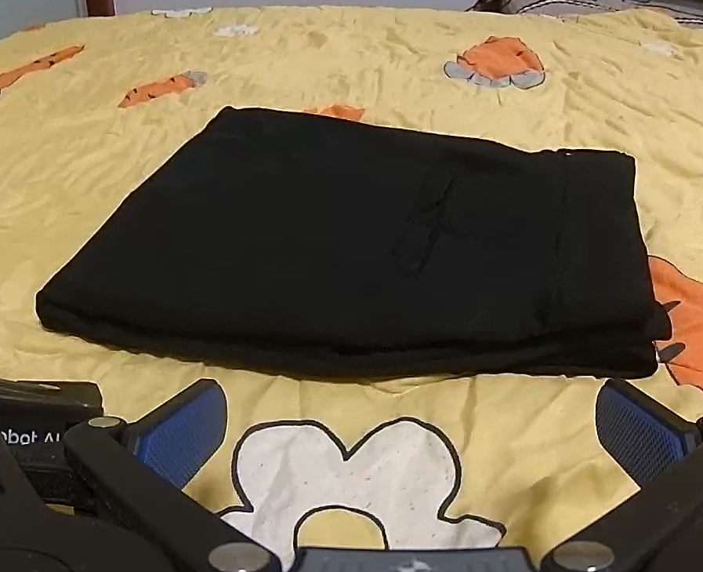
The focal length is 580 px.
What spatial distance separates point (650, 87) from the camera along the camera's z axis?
51.1cm

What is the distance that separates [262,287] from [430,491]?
10.9 centimetres

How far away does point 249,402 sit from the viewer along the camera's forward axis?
0.717 feet

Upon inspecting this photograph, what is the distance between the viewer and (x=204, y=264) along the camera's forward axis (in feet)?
0.861

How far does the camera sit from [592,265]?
242 mm

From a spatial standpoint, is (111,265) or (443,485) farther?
(111,265)

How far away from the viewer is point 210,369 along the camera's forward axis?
9.11 inches

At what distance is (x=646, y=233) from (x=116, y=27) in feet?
2.501

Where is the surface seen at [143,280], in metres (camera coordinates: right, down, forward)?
(-0.094, -0.002, 0.254)

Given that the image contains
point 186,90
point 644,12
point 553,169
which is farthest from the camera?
point 644,12

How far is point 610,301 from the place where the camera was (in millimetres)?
221

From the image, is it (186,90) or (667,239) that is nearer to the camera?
(667,239)

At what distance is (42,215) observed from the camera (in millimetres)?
337

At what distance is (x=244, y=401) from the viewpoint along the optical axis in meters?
0.219

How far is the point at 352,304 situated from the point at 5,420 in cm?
13.9

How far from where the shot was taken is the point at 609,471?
7.12 inches

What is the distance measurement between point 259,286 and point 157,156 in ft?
0.650

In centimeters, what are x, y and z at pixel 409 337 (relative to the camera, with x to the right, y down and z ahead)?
(2.2, 1.9, 22.0)

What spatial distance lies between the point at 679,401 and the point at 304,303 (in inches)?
6.05

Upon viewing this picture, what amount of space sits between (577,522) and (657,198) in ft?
0.803

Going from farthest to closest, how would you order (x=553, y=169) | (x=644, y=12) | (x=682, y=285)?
(x=644, y=12) > (x=553, y=169) > (x=682, y=285)

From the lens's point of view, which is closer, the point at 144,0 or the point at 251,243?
the point at 251,243

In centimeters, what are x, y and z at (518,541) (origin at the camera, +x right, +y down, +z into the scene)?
(5.0, 8.0, 16.5)
